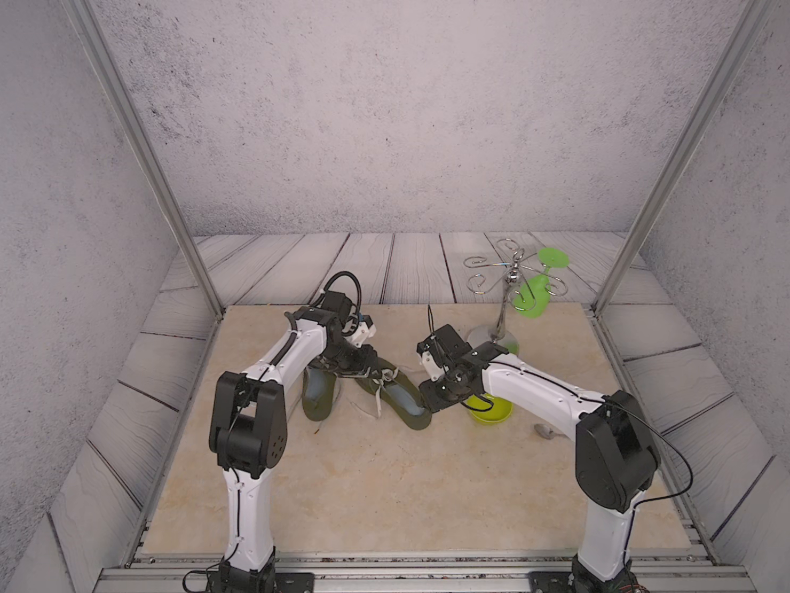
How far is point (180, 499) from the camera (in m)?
0.869
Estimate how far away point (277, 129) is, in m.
0.880
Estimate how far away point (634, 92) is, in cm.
82.5
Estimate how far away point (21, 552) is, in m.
0.602
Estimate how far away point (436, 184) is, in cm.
98.0
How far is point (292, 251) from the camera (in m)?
1.125
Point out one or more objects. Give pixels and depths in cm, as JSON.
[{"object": "green plastic wine glass", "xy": [536, 302], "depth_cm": 102.0}, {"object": "aluminium base rail", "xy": [393, 590], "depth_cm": 75.9}]
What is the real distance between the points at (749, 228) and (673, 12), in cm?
41.7
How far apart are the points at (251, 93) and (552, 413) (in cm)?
83.3
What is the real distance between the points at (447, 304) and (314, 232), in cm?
45.7
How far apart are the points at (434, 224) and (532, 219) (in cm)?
25.3
